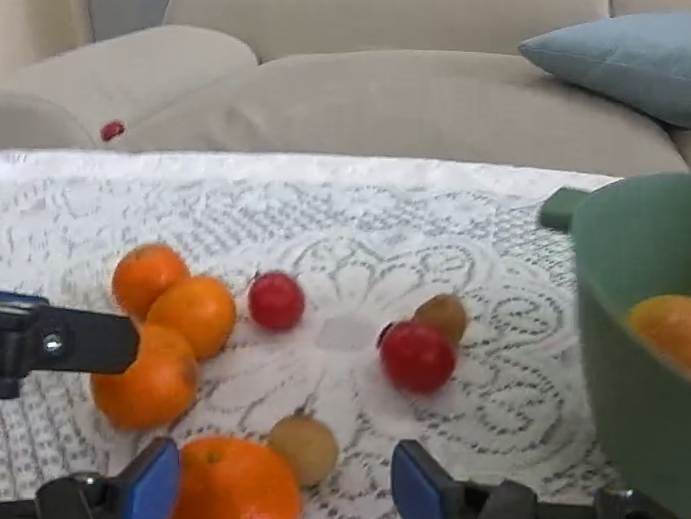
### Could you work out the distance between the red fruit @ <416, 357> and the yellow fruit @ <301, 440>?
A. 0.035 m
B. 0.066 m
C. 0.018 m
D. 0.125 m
B. 0.066 m

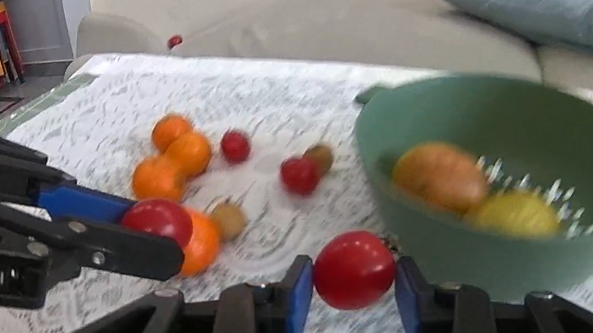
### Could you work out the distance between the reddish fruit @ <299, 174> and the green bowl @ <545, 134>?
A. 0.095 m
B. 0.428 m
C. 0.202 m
C. 0.202 m

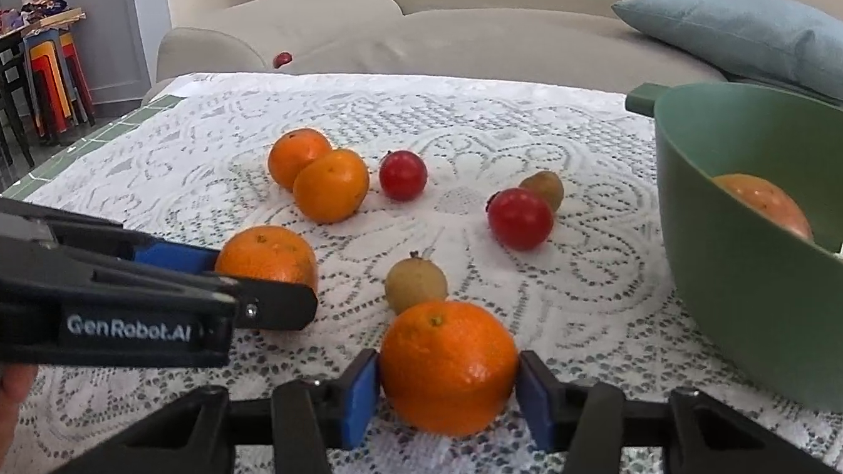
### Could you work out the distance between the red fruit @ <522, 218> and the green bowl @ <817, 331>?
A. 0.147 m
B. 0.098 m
A. 0.147 m

